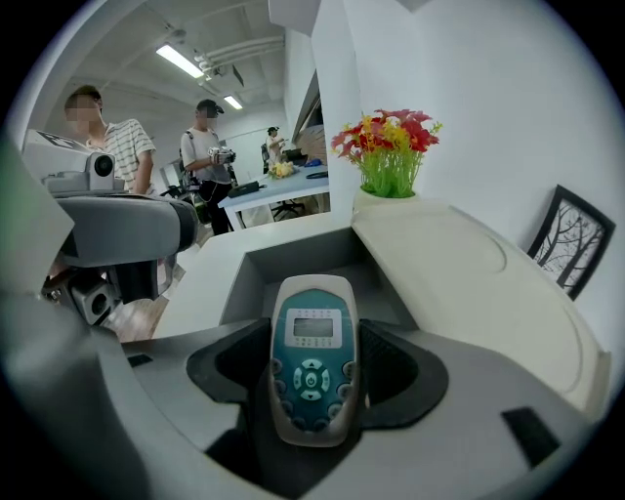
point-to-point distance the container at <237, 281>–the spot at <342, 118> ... 49 cm
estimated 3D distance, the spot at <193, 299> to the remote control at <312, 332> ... 22 cm
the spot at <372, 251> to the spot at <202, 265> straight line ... 31 cm
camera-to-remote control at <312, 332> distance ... 8 cm
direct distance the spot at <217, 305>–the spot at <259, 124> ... 569 cm
